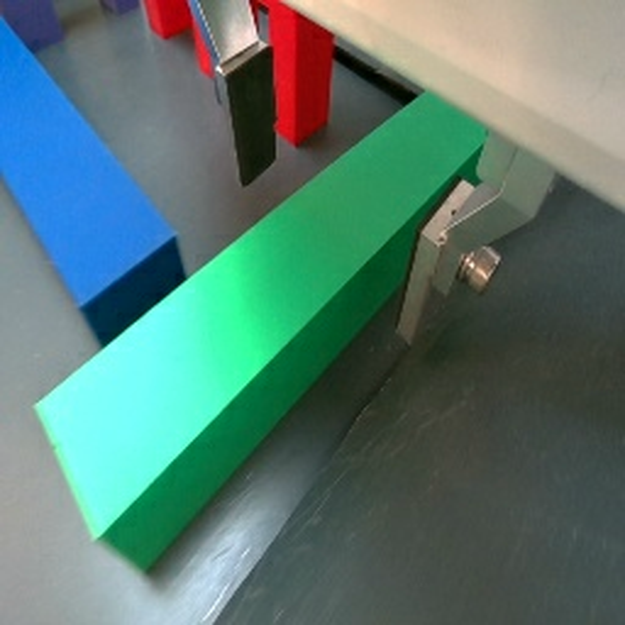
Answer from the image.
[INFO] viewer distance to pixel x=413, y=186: 157 mm
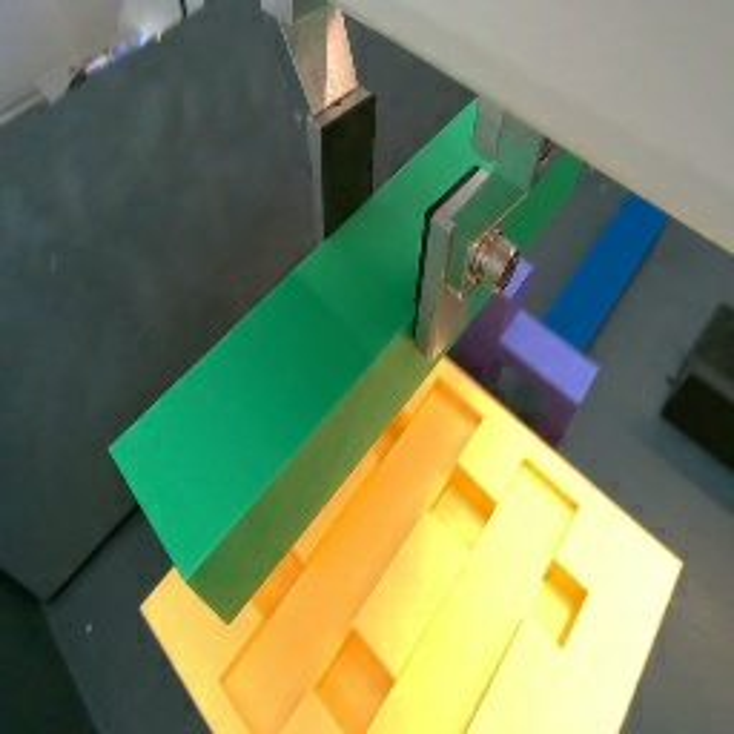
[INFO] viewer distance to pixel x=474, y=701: 247 mm
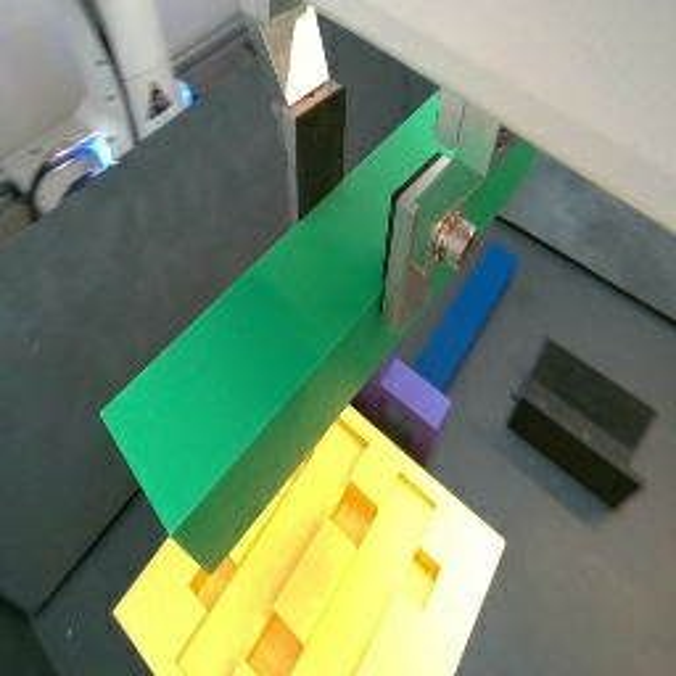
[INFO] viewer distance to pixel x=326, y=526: 353 mm
